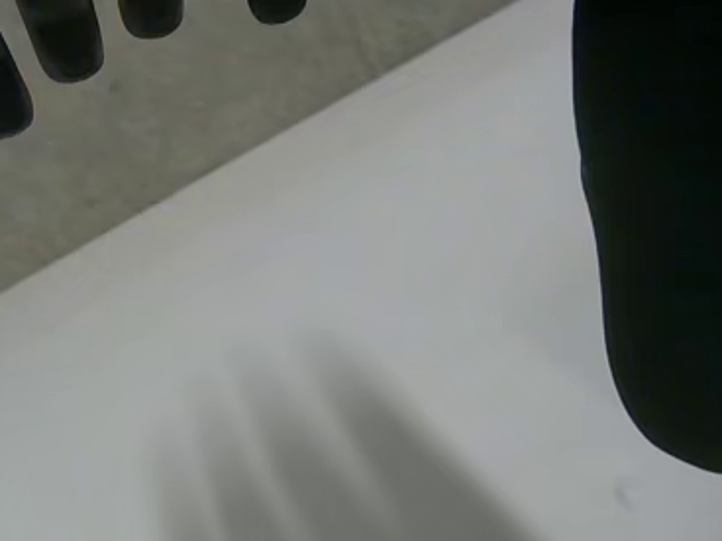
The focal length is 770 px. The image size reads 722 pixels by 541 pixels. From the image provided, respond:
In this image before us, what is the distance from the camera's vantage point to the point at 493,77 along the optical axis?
0.548 meters

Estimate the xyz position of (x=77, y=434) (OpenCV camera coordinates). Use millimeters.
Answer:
(-134, 77, 351)

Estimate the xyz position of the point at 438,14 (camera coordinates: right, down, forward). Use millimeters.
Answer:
(66, -223, 688)

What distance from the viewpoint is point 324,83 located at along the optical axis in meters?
0.671

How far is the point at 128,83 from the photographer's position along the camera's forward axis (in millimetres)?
616

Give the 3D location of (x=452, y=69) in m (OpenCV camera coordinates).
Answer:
(0.069, -0.155, 0.610)

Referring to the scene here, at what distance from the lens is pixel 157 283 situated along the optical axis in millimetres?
482

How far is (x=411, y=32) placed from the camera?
684 millimetres

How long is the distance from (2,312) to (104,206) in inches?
4.82

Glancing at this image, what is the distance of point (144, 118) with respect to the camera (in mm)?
627

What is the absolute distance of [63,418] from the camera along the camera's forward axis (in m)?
0.371

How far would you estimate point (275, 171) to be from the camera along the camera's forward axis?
1.891 feet

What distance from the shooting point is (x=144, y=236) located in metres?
0.588
